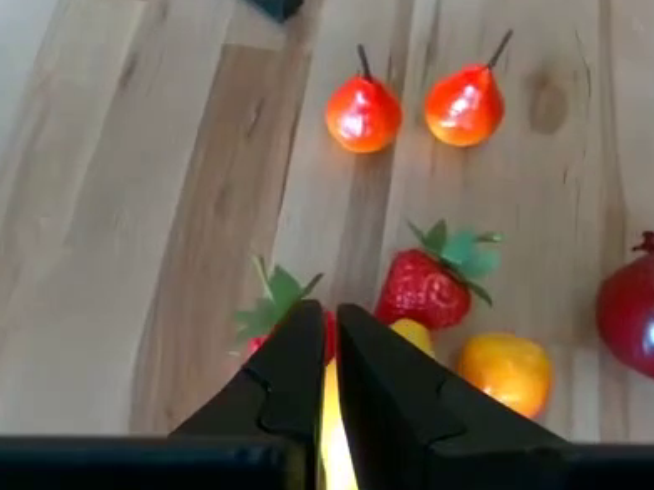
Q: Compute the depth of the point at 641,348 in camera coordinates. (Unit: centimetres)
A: 19.1 centimetres.
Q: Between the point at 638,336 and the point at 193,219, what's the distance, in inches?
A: 6.7 inches.
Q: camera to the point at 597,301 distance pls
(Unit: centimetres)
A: 21.1 centimetres.
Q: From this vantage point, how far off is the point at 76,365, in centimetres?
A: 20.1 centimetres.
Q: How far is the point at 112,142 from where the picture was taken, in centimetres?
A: 23.4 centimetres.
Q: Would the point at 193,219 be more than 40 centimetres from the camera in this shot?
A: No.
